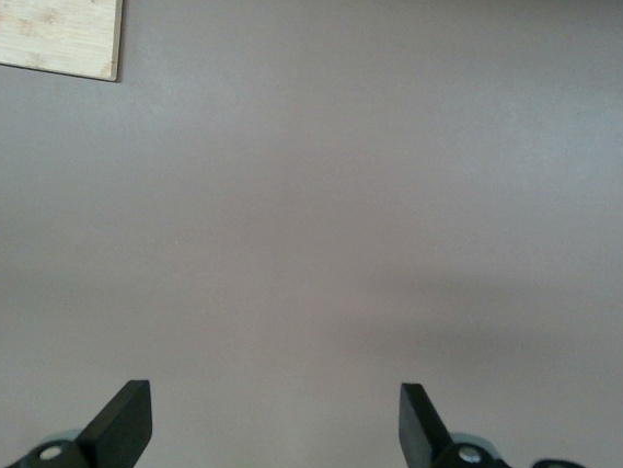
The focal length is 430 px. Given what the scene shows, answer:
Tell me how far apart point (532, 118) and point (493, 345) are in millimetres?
324

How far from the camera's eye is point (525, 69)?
0.556m

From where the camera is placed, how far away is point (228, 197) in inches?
22.81

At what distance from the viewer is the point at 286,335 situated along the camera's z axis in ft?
2.014

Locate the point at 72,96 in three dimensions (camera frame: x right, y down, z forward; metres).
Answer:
(-0.315, -0.181, 0.554)

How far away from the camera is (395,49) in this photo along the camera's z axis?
55.0cm

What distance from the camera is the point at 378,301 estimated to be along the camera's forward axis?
0.607 metres

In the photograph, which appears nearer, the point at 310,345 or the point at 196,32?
the point at 196,32

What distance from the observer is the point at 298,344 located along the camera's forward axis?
61.6 centimetres

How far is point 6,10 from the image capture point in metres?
0.523

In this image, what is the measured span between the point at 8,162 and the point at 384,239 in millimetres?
524

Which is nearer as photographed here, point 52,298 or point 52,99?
point 52,99

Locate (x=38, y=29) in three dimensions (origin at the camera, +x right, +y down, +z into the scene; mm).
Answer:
(-344, -258, 528)

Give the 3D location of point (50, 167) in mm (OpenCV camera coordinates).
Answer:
(-354, -91, 569)

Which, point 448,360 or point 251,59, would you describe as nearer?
point 251,59

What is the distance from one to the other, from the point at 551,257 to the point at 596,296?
0.093 meters

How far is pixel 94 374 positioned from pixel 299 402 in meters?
0.307

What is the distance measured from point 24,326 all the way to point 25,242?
0.124 m

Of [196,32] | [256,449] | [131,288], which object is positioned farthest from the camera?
[256,449]

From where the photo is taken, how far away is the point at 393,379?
0.628 meters

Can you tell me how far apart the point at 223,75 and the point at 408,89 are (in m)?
0.243

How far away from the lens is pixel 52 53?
21.05 inches

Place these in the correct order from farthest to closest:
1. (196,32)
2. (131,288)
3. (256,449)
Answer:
(256,449) → (131,288) → (196,32)
